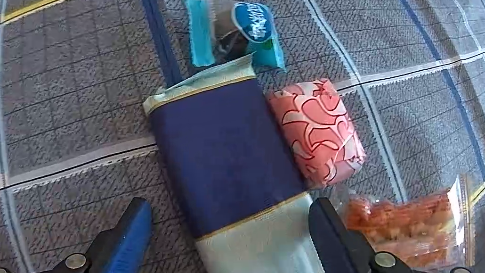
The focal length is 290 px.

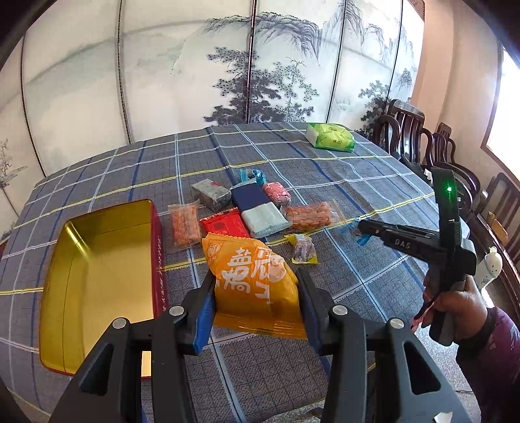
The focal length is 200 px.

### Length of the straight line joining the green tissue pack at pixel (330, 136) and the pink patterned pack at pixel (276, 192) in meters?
The direct distance between the green tissue pack at pixel (330, 136) and the pink patterned pack at pixel (276, 192) works out to 0.325 metres.

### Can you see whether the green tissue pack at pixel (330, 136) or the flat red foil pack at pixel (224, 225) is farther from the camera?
Of the green tissue pack at pixel (330, 136) and the flat red foil pack at pixel (224, 225), the camera is farther from the green tissue pack.

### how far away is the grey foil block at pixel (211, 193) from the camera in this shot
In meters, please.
The image puts the grey foil block at pixel (211, 193) at a depth of 0.314 metres.

